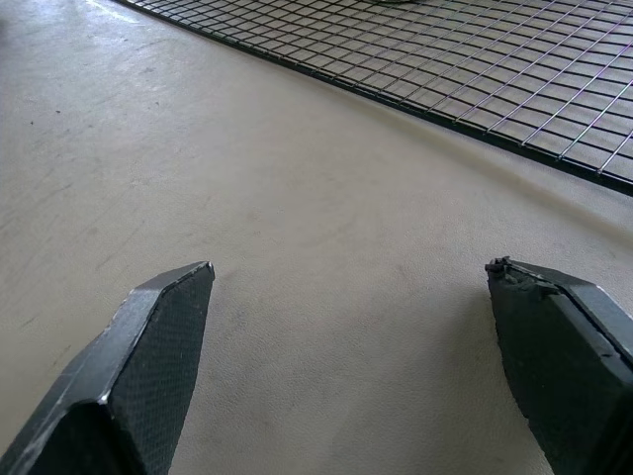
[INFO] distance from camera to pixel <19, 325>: 0.11 meters.
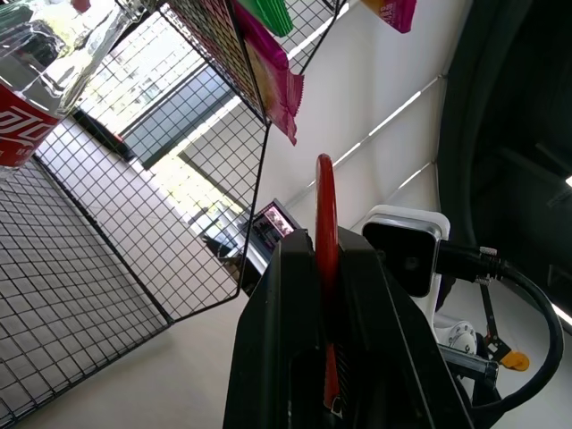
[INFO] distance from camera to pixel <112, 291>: 0.31 meters.
